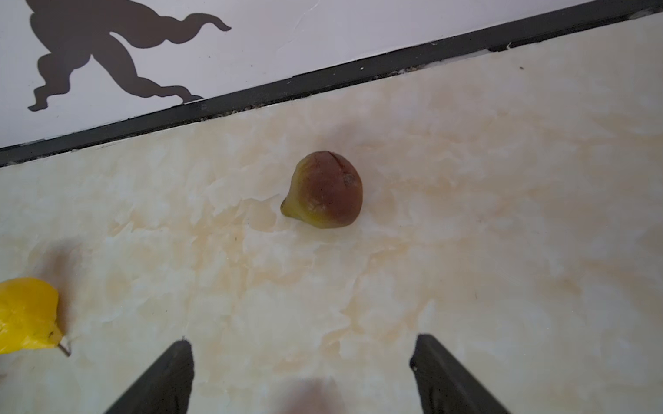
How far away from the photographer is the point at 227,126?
10.62 inches

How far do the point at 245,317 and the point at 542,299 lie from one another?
0.641 ft

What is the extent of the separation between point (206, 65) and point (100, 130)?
0.155m

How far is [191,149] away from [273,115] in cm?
8.5

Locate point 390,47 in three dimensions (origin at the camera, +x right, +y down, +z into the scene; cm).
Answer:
(5.6, -14.7, 28.4)

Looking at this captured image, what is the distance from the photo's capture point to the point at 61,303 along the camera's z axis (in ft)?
0.795

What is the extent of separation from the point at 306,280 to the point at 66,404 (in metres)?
0.209

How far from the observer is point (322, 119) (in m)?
0.256

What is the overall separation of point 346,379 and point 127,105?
1.097 feet

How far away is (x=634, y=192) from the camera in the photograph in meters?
0.207

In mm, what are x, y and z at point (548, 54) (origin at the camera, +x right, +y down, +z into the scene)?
(171, -114, 243)

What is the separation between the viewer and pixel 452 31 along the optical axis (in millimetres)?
277

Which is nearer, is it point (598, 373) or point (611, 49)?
point (598, 373)

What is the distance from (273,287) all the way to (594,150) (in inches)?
9.49

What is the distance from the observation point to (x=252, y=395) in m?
0.203

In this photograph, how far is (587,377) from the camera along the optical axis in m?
0.185

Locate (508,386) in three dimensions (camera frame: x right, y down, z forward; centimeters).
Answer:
(10.0, 9.6, 18.7)

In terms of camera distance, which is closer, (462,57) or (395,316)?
(395,316)

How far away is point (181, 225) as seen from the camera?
0.809ft

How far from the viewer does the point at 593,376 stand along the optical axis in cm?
18.4
